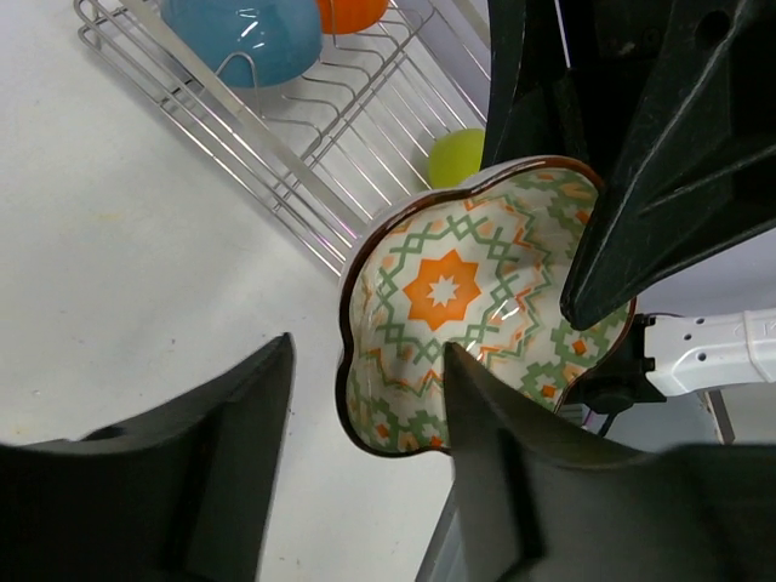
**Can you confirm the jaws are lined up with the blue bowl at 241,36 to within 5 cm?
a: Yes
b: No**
b: No

